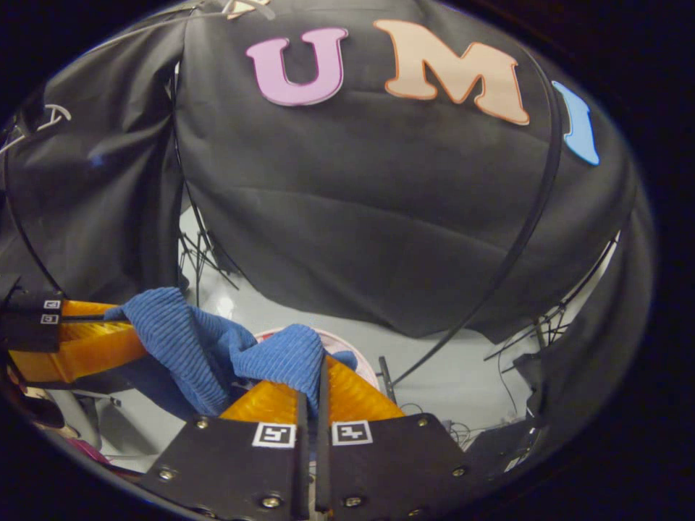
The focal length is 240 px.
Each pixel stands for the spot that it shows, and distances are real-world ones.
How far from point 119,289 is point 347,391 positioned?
0.855 meters

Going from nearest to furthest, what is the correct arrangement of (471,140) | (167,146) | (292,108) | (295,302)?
(471,140) < (292,108) < (167,146) < (295,302)

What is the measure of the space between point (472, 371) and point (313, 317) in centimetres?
91.8

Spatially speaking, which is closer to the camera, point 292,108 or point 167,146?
point 292,108

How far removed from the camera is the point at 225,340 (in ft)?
0.429

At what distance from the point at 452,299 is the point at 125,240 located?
3.774 feet

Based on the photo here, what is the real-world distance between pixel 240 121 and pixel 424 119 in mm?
510

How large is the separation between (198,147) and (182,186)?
204 millimetres

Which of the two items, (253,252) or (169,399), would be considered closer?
(169,399)

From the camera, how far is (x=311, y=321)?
1017 mm

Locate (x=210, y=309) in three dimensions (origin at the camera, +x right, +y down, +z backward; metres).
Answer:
(-0.662, 0.273, -0.956)

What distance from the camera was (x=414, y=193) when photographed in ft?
1.813

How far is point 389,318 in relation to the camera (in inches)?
37.05

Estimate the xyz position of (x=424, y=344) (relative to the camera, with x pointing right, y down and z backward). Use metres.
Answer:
(0.394, 0.456, -1.021)

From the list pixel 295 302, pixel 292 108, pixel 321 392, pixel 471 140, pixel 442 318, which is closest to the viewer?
pixel 321 392

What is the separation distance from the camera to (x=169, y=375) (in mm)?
102

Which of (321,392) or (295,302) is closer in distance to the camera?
(321,392)

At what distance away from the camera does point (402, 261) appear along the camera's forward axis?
70.7 cm

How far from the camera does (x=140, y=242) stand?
0.562m

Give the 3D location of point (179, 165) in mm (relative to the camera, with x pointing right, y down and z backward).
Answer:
(-614, -424, -625)

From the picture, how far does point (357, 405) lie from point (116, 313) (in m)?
0.145

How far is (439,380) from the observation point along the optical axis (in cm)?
91.8

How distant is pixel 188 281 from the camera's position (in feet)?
3.058
